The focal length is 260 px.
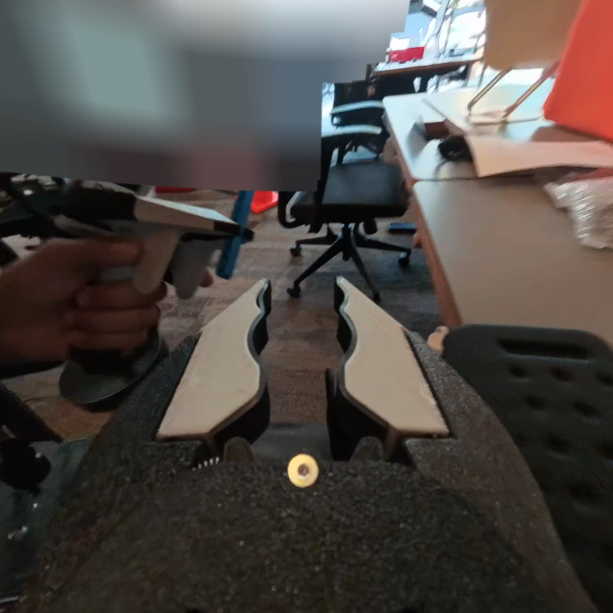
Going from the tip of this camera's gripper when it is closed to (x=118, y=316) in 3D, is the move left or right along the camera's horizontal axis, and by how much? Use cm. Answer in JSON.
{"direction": "left", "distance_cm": 13.8}

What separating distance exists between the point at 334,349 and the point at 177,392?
100.2cm

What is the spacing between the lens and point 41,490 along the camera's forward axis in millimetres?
187

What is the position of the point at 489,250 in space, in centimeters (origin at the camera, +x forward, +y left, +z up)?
(29.7, -21.2, 6.5)

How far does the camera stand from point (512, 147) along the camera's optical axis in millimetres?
459

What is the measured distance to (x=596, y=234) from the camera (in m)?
0.28

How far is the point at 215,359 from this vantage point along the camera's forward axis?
8.3 centimetres

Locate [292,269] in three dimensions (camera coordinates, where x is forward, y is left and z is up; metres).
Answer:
(1.482, 0.080, 0.214)

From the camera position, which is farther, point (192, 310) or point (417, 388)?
point (192, 310)

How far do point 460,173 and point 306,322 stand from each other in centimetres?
81.8

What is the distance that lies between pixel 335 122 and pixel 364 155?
1725 millimetres

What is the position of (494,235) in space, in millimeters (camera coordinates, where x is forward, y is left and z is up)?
(319, -234, 89)

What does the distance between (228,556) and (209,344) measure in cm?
5.9

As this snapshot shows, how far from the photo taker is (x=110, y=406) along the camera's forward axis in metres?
0.93

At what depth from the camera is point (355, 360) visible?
0.269ft

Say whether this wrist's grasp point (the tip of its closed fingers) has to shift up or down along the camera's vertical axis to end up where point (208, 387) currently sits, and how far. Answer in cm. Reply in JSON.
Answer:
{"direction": "down", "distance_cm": 3.8}

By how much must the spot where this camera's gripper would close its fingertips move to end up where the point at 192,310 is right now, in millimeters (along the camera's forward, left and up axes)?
(1153, 580, -37)

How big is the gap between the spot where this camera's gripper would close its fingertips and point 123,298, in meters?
0.14

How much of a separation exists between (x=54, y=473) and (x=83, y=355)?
9.0cm

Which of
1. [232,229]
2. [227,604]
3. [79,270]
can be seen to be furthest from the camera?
[79,270]

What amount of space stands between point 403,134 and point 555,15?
0.44 meters

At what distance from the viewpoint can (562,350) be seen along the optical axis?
17.7cm

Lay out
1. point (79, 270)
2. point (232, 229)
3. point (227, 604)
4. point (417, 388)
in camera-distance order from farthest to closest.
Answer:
1. point (79, 270)
2. point (232, 229)
3. point (417, 388)
4. point (227, 604)

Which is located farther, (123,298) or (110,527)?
(123,298)

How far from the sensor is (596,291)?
0.775 feet

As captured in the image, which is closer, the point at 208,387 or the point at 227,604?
the point at 227,604

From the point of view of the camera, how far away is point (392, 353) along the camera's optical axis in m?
0.09
